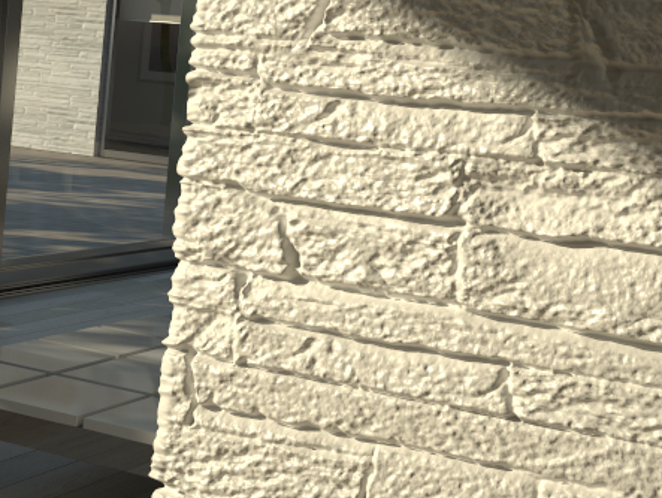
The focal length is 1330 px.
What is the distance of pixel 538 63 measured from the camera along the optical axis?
39.6 inches

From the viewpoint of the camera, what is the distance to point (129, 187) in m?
7.27

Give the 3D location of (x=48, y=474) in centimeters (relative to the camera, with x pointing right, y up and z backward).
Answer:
(-77, -61, -370)

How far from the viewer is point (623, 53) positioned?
979 millimetres

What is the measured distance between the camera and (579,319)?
3.30 feet

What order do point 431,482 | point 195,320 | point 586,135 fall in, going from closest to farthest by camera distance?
point 586,135 → point 431,482 → point 195,320

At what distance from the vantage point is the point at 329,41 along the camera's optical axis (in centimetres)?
108

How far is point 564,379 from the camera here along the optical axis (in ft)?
3.33

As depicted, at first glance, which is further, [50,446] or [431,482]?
[50,446]

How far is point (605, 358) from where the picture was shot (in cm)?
100

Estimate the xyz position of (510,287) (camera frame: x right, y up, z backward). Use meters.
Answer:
(0.14, -0.03, -1.03)

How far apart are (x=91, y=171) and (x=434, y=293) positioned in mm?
6044

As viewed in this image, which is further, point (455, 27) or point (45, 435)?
point (45, 435)

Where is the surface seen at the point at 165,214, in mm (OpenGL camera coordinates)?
(-954, 200, -7637)

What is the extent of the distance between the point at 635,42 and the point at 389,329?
0.30m

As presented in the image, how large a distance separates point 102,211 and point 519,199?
6195 millimetres

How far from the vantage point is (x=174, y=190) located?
7.68 m

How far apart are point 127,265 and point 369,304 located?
631 cm

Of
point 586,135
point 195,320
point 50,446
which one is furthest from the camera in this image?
point 50,446

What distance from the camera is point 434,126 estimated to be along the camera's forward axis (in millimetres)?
1046

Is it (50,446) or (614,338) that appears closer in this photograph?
(614,338)

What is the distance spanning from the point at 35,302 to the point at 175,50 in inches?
76.7

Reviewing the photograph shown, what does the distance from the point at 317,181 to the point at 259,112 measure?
3.1 inches
